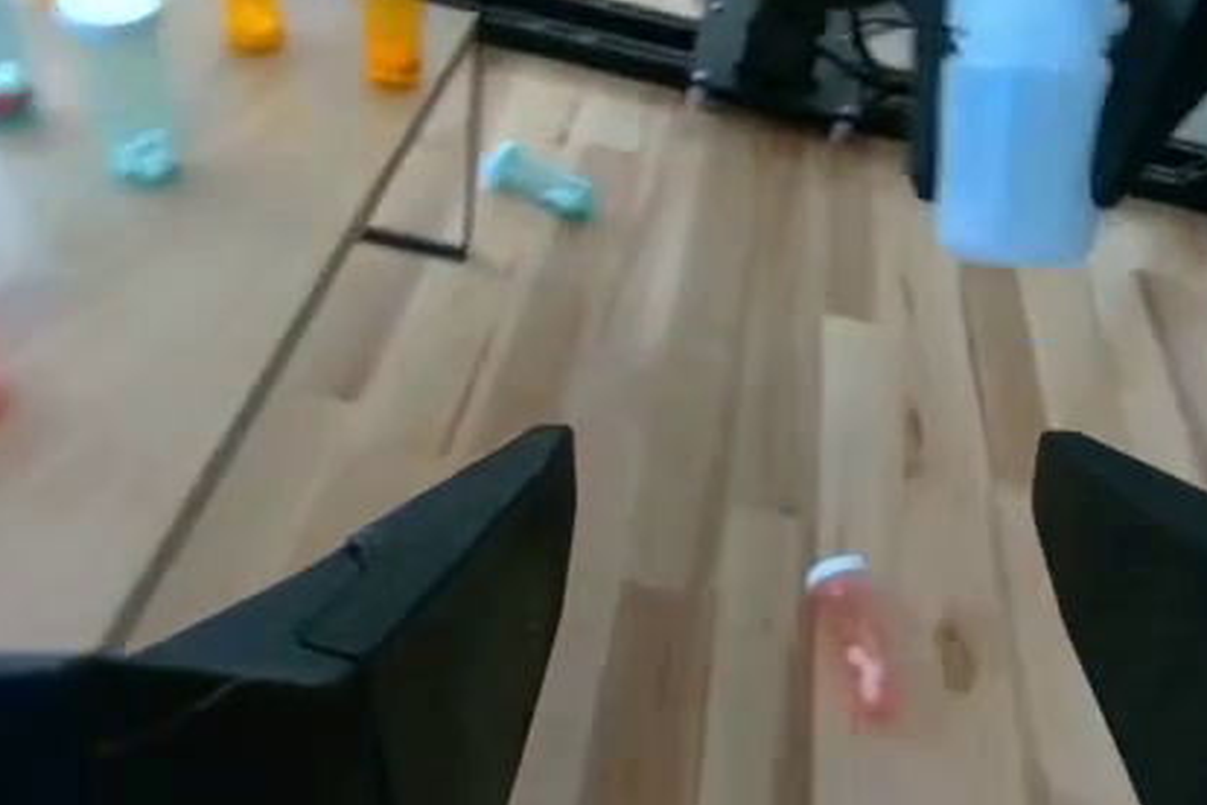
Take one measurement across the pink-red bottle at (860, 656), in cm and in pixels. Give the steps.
Physical size: about 7.0 cm
Endpoints: (833, 559), (880, 725)
Apparent size = sqrt((880 - 833)^2 + (725 - 559)^2) = 173 px
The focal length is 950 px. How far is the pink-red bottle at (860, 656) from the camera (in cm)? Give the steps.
Depth = focal length * physical size / apparent size = 950 * 7.0 / 173 = 38.4 cm
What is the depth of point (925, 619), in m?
0.425
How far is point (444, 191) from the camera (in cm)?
55.7
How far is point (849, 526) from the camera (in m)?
0.452
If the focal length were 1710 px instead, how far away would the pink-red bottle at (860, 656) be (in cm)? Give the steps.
Depth = focal length * physical size / apparent size = 1710 * 7.0 / 173 = 69.2 cm
